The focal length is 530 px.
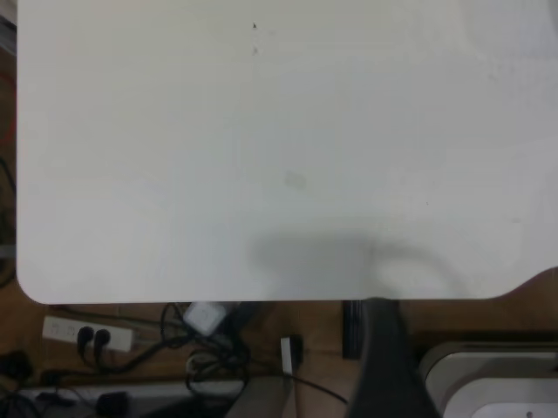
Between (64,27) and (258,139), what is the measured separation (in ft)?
0.664

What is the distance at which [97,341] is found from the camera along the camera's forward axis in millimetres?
1314

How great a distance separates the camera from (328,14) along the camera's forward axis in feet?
1.473

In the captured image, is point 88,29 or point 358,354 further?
point 358,354

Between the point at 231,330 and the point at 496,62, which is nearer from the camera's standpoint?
the point at 496,62

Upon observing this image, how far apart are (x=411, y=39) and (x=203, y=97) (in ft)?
0.588

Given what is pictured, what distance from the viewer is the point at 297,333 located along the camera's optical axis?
1.264 m

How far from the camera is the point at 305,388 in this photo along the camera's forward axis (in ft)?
4.125

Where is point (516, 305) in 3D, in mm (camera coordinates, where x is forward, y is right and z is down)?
(1190, 511, 199)

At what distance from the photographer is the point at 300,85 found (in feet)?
1.477

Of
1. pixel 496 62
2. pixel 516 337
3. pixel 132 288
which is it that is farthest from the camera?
pixel 516 337

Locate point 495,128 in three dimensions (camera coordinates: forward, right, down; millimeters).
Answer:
(429, 168, -69)

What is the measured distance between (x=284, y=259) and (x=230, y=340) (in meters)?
0.877

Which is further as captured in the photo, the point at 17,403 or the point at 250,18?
the point at 17,403

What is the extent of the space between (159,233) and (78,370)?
3.375 feet

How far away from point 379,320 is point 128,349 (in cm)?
129.8

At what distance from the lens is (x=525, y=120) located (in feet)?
1.398

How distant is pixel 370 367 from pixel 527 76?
0.400 meters

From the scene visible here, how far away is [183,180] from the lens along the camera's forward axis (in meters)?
0.460

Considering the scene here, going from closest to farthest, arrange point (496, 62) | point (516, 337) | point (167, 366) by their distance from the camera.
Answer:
point (496, 62)
point (516, 337)
point (167, 366)

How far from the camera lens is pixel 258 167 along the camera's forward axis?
0.452 meters

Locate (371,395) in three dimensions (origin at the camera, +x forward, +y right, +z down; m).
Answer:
(0.087, 0.014, 0.029)

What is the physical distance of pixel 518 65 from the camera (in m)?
0.428
